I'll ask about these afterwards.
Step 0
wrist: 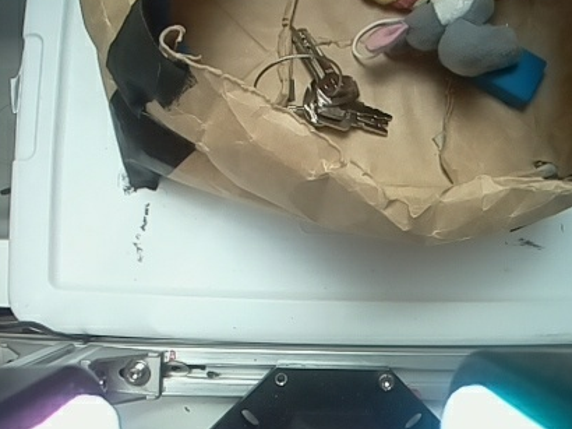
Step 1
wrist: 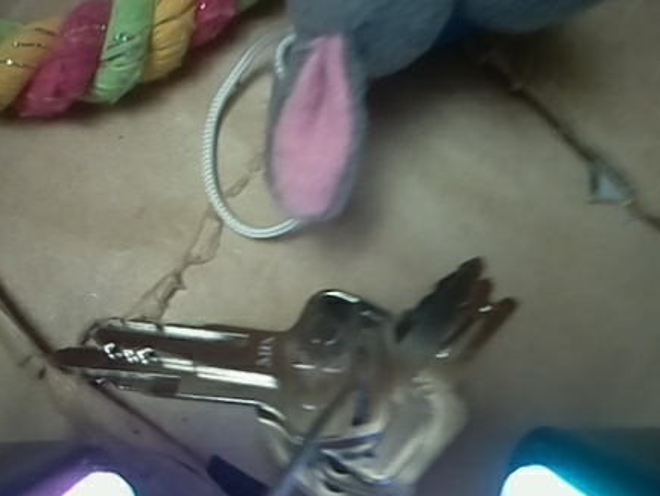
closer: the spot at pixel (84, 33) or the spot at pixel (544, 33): the spot at pixel (84, 33)
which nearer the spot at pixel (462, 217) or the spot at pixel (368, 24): the spot at pixel (368, 24)
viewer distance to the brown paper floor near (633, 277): 10.4 cm
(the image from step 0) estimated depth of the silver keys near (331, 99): 27.6 cm
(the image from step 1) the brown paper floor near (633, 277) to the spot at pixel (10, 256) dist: 12.5 cm
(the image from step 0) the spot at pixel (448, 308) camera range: 27.2 cm
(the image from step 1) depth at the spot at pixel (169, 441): 8.6 cm
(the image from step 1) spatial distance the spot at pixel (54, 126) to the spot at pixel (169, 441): 6.6 cm
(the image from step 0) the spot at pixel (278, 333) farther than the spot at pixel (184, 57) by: 11.2 cm
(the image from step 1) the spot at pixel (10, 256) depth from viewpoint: 9.2 cm
